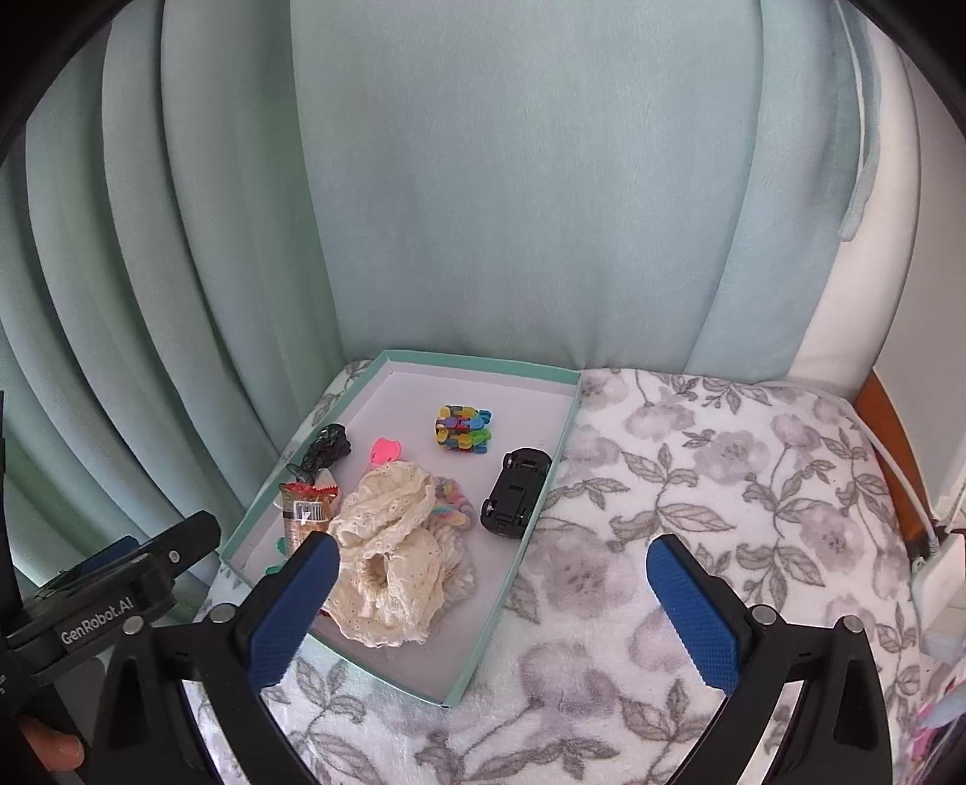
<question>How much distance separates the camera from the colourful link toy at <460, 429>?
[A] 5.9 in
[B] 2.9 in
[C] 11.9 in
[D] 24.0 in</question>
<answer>[C]</answer>
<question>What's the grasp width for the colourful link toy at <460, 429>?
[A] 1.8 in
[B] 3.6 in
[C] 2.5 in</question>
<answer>[A]</answer>
